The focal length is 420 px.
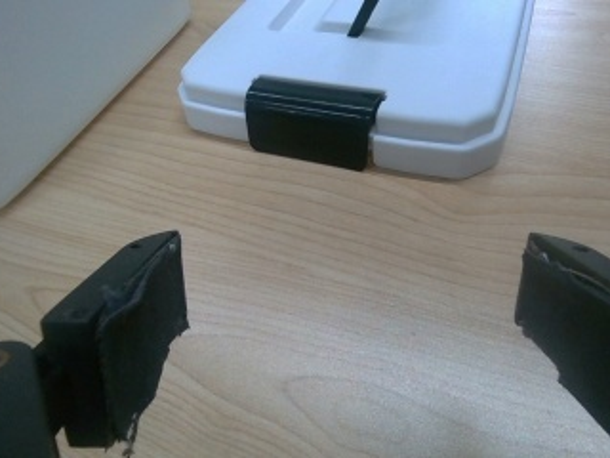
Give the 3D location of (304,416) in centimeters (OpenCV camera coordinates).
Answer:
(0.0, 6.5, 14.3)

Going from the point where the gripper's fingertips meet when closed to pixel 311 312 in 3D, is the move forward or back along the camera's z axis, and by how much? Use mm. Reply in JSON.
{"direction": "forward", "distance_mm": 54}

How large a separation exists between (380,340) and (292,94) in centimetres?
12.6

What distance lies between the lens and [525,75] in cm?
23.3

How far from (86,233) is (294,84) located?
12.9 centimetres

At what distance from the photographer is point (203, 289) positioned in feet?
0.59

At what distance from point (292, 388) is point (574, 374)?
96mm

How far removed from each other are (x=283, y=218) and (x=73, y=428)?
0.14 m

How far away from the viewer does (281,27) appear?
25.7cm

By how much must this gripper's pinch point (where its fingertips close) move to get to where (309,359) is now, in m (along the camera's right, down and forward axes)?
(-0.009, 0.042, 0.043)

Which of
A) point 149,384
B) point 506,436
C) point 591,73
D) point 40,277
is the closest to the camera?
point 149,384

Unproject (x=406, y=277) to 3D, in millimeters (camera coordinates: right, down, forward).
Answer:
(42, 20, 169)

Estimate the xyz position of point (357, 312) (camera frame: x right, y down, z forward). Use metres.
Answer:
(0.021, 0.033, 0.163)

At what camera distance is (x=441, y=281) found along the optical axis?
0.544 ft

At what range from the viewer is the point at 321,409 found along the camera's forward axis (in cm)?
14.4

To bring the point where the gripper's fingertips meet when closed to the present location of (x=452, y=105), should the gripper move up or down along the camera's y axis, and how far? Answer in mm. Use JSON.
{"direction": "up", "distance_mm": 62}

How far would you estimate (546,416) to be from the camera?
132 millimetres

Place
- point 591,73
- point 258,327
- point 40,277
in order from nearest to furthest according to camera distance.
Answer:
1. point 258,327
2. point 40,277
3. point 591,73

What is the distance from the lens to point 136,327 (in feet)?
0.24

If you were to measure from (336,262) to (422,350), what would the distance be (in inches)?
1.97

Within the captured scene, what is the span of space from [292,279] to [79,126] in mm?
175

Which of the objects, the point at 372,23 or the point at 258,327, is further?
the point at 372,23

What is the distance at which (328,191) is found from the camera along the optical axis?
0.20 metres

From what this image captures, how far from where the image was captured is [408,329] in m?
0.16

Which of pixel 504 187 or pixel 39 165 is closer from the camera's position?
pixel 504 187

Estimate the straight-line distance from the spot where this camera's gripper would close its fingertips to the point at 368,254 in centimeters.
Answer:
6.8

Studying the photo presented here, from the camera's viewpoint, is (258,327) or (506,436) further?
(258,327)
